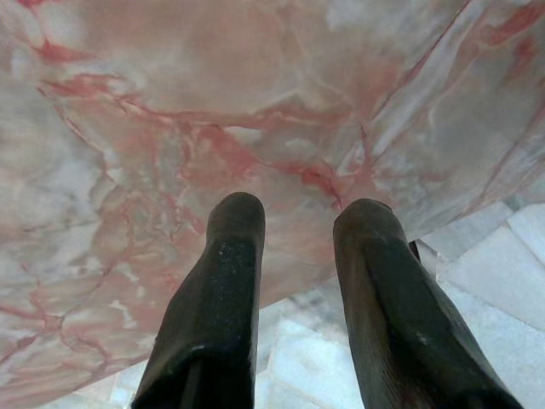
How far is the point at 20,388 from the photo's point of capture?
41.0 cm

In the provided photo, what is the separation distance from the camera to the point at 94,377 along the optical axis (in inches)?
18.77

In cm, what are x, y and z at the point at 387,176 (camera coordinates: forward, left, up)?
(38.3, -12.6, 3.3)

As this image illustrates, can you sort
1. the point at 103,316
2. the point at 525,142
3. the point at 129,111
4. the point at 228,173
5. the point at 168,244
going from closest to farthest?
the point at 129,111
the point at 228,173
the point at 168,244
the point at 103,316
the point at 525,142

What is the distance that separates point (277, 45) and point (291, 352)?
2.200ft

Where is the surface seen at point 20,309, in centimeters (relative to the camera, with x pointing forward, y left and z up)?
(29.6, 21.8, -8.8)

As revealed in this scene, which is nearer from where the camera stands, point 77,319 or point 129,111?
point 129,111

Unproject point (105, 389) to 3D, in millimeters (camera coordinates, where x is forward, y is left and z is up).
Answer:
(708, 347, -375)

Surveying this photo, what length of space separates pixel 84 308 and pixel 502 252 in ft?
2.949

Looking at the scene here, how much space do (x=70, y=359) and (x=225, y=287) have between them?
0.443 meters

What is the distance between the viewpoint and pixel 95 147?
208mm

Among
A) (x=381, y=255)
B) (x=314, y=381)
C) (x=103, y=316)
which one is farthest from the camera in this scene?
(x=314, y=381)

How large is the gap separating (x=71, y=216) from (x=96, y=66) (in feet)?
0.380

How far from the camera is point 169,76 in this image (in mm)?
193

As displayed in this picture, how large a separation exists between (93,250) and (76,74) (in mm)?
152

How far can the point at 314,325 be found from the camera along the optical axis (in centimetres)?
76.5

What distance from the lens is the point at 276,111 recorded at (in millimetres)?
244

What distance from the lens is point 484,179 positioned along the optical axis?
20.24 inches

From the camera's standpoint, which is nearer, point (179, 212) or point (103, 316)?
point (179, 212)

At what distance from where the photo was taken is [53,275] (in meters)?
0.280

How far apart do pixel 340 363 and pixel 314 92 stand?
0.640 m

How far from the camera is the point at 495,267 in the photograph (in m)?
0.821

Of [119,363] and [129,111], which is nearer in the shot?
[129,111]
